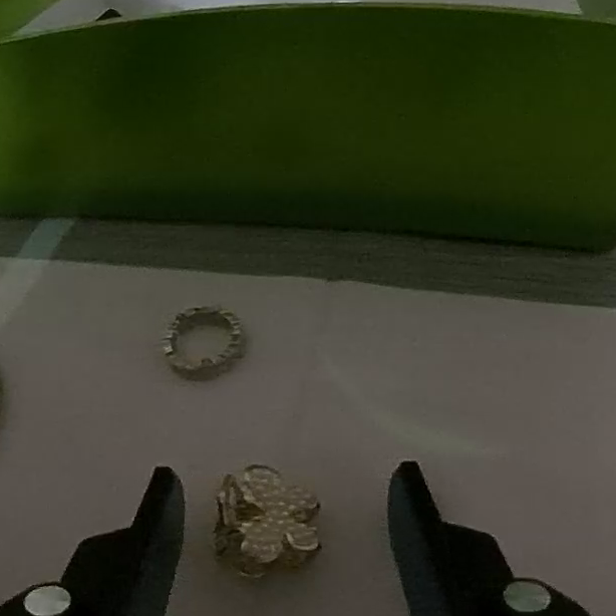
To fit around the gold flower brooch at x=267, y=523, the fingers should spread 2.2 cm.
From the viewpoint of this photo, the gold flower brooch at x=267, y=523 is 12.4 cm away.
